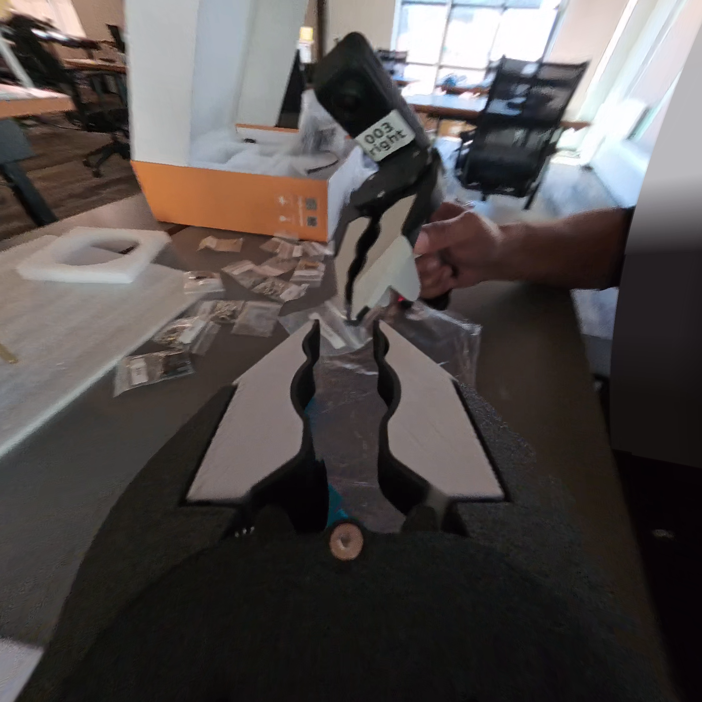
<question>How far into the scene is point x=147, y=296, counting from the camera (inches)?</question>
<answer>13.2</answer>
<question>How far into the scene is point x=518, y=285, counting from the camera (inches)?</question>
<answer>16.1</answer>
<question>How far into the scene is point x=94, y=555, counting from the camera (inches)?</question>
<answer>2.1</answer>
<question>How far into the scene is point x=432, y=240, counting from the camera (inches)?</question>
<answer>10.1</answer>
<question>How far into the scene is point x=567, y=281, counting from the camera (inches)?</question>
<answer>14.7</answer>
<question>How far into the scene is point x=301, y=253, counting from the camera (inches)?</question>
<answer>16.8</answer>
